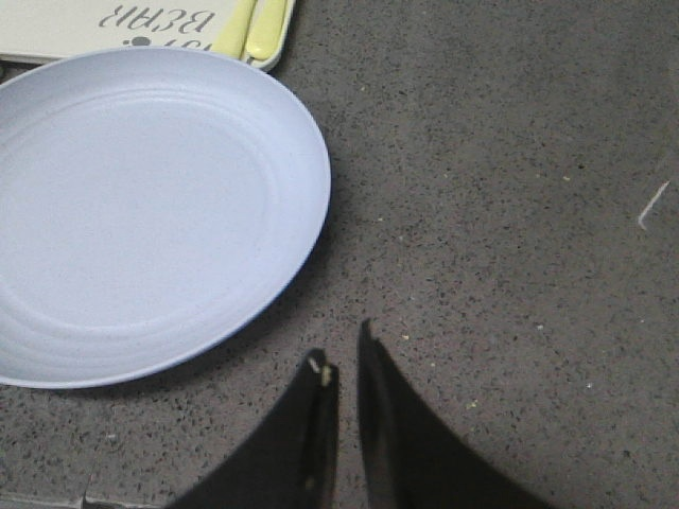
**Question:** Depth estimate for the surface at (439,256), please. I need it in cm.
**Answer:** 28.7

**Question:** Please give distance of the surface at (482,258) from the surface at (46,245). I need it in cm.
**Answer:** 23.9

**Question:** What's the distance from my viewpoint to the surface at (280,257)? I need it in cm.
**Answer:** 26.9

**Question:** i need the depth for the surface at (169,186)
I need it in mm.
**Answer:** 315

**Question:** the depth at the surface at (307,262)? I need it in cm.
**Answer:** 28.5

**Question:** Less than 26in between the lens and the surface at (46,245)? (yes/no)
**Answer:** yes

